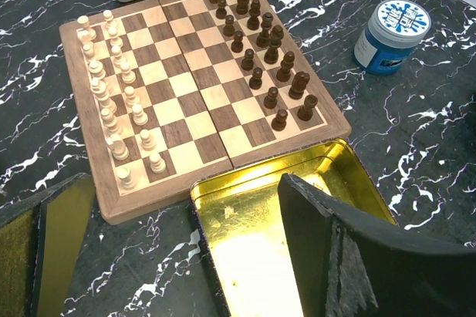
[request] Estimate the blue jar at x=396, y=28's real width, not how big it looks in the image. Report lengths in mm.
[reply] 62 mm
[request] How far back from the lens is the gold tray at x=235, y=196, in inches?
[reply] 14.2 in
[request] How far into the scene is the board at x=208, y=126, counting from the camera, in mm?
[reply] 379 mm
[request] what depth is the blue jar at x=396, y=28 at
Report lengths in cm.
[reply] 38.3 cm
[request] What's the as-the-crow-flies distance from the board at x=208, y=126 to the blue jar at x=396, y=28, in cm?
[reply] 24.6 cm
